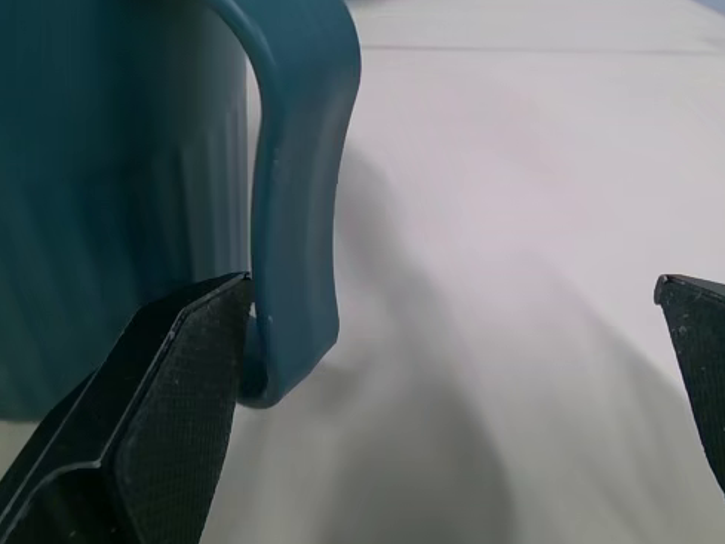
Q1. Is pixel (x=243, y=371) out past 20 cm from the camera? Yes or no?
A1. No.

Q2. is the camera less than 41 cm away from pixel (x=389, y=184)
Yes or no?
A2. Yes.

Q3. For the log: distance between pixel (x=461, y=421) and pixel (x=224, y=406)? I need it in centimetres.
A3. 6.2 cm.

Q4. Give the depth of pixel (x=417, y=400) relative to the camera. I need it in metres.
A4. 0.130 m.

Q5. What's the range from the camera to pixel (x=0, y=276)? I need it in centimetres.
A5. 9.3 cm.

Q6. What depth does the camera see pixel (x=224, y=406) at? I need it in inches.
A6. 3.3 in.

